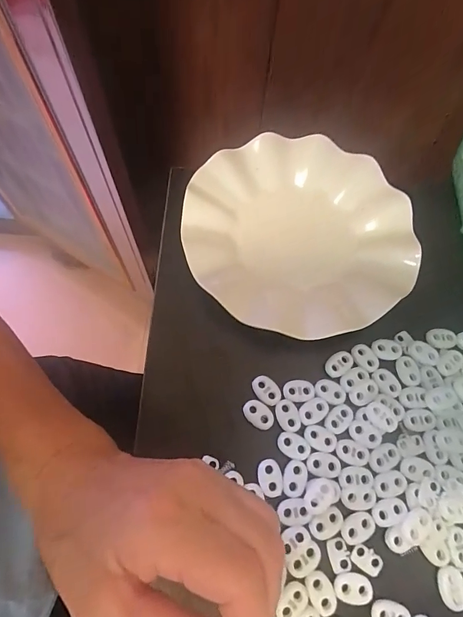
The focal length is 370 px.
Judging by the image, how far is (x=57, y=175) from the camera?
66.9 centimetres

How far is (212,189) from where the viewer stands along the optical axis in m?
0.311

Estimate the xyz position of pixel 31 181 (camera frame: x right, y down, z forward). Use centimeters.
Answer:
(-41.3, -26.2, 75.8)

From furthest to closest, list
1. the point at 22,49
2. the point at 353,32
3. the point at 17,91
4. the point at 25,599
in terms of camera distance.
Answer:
1. the point at 17,91
2. the point at 22,49
3. the point at 353,32
4. the point at 25,599

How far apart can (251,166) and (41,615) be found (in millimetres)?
421

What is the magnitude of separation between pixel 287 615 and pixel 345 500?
7.2cm

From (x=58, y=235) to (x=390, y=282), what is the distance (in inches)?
36.80

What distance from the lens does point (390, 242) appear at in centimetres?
30.3

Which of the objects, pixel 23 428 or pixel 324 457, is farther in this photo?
pixel 324 457

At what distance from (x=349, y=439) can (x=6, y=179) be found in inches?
34.78

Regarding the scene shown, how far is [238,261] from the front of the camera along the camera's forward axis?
0.298m

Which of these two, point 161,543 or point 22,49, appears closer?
point 161,543

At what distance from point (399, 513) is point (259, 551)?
12.5 centimetres

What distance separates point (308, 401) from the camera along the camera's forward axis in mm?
260

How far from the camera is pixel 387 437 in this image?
0.253m

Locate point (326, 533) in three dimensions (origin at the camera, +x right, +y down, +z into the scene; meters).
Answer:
(0.060, 0.141, 0.230)

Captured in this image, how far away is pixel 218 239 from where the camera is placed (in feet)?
0.987

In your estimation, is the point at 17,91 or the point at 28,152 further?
the point at 28,152

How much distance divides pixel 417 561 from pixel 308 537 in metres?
0.072

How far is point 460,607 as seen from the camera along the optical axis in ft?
0.716

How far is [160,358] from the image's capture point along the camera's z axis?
0.269m

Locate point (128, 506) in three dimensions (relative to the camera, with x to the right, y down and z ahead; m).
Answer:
(-0.043, 0.081, 0.151)

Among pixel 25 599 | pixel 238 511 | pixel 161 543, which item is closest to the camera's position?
pixel 161 543
